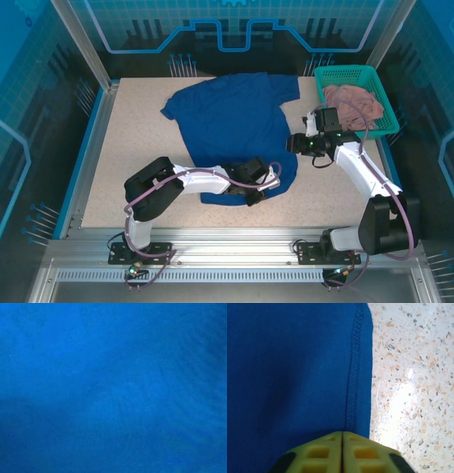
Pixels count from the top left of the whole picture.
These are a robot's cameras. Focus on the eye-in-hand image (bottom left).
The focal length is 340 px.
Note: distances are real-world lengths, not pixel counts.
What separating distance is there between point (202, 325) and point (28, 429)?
0.477 ft

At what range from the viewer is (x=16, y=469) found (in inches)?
10.23

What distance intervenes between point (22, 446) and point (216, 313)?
0.168 metres

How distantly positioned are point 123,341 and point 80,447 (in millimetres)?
79

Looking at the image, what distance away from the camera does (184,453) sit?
0.206m

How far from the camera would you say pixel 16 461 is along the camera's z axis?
0.261 m

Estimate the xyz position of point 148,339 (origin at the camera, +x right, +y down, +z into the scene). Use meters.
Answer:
(0.023, -0.032, 0.225)

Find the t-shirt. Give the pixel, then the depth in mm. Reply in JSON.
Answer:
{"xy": [68, 348], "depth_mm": 252}

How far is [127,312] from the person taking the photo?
0.234 meters

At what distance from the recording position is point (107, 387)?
23.5cm

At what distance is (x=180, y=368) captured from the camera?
0.700 ft

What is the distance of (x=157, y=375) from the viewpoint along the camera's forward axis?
220mm

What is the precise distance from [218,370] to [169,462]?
6.5 centimetres

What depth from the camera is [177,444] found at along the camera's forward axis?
209mm

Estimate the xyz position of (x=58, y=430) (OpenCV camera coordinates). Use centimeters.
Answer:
(-3.9, 3.0, 24.8)

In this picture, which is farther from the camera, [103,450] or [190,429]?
[103,450]

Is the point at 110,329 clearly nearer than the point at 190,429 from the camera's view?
No
